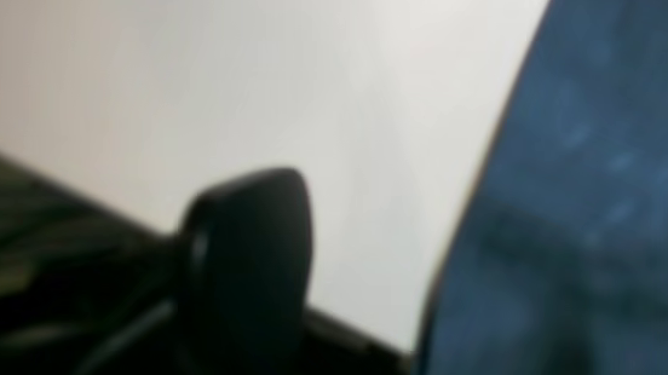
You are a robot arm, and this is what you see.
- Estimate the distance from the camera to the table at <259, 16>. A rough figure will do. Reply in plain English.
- Along the camera's viewing axis, the table at <259, 16> is 8 inches out.
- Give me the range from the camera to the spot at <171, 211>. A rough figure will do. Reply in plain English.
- The scene depth at the spot at <171, 211> is 8 inches.
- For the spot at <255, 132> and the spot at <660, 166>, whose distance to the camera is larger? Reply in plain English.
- For the spot at <255, 132> versus the spot at <660, 166>, the deeper object is the spot at <255, 132>.
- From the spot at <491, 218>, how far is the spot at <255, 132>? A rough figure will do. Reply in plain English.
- The Euclidean distance from the spot at <491, 218> to the spot at <255, 132> measures 3 inches.
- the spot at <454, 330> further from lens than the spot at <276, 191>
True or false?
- true
